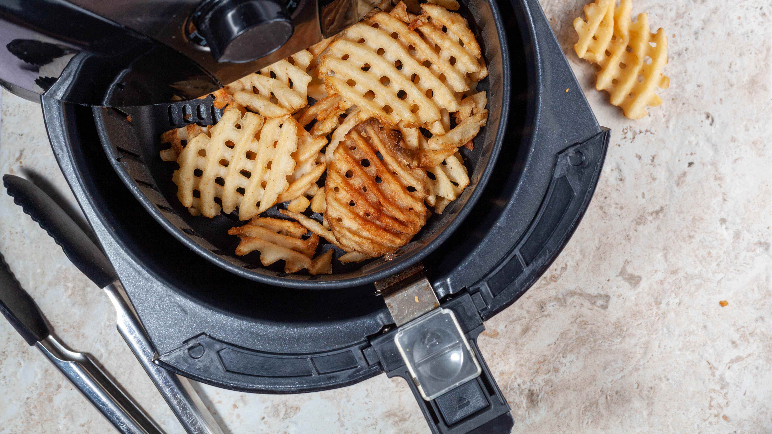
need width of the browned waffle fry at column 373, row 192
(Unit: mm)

46 millimeters

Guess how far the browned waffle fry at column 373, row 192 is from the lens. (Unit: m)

0.274 meters

